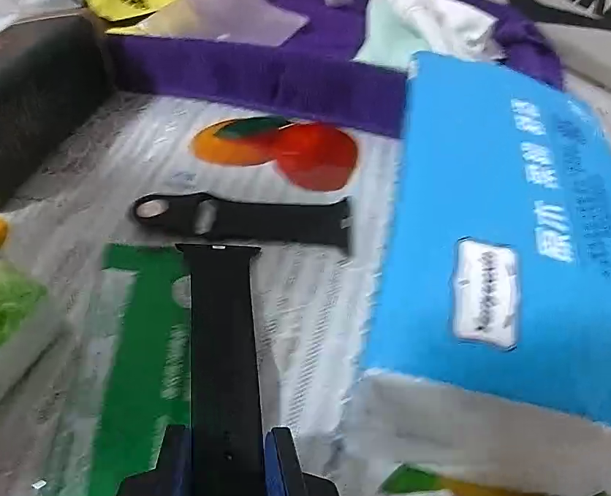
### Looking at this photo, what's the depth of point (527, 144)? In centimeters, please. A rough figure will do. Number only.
13

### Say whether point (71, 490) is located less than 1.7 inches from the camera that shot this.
nope

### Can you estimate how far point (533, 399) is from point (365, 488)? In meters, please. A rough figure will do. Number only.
0.06

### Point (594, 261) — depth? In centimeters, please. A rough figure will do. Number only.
10

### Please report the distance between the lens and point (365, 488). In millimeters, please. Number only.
116

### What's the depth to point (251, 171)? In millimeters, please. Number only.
209

